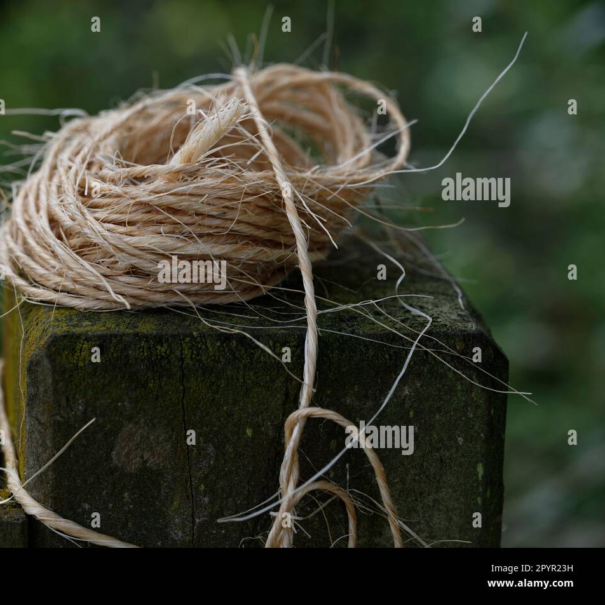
How wide is the natural fiber twine near (204, 211) from the gripper's point of view? Roughly is fine.
about 9cm
how far away is the mossy wooden post near (250, 417) from the camera in this shot
Roughly is fine.
about 26cm
